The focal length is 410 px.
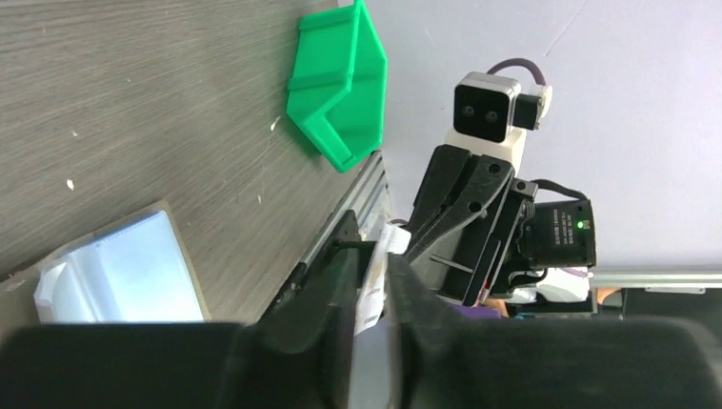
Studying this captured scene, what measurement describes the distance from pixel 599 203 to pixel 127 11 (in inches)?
30.09

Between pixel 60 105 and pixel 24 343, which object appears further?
pixel 60 105

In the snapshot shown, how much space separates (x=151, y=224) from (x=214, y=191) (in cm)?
8.7

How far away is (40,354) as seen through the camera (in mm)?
33

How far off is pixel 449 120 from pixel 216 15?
0.46m

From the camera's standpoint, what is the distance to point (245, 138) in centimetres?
39.5

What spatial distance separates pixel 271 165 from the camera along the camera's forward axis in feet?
1.43

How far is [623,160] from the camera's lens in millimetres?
686

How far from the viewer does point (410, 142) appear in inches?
30.31

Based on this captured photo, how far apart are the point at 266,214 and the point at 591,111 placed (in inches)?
21.88

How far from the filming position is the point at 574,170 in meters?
0.71

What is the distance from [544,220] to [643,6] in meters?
0.46

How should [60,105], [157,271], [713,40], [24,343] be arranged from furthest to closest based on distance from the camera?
[713,40], [157,271], [60,105], [24,343]

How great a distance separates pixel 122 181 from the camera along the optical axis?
0.879 feet

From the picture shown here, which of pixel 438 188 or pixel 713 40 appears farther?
pixel 713 40

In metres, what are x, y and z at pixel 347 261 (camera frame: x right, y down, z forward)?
(-0.004, 0.018, 0.130)

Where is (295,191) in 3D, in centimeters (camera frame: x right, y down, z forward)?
(-7.5, -1.5, 48.2)

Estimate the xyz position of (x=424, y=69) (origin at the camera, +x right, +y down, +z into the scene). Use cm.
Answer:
(10.7, -22.8, 69.3)

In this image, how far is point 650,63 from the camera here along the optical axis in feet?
1.98

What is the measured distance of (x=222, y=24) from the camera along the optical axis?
0.37 meters

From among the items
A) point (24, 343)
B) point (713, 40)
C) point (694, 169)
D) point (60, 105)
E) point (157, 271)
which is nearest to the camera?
point (24, 343)

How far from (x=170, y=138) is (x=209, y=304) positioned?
134 millimetres

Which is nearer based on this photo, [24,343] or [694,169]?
[24,343]
